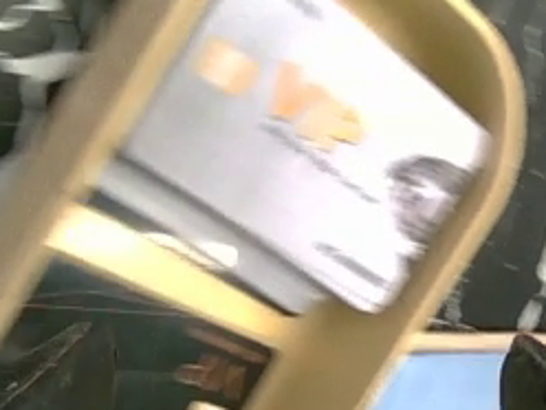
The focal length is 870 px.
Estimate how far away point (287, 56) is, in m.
0.190
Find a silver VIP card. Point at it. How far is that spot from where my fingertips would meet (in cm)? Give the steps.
Where the fingertips would meet: at (303, 345), depth ≈ 14.9 cm
Silver VIP card: at (289, 124), depth ≈ 19.6 cm
Ahead = object depth − fingertip depth = 19.6 − 14.9 = 4.7 cm
Right of the fingertips ≈ -0.4 cm
Down from the fingertips ≈ -4.4 cm
Total distance = √(ahead² + right² + down²) = √(4.7² + (-0.4)² + (-4.4)²) = 6.5 cm
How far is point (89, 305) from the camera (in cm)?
21.6
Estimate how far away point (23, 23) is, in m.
0.196
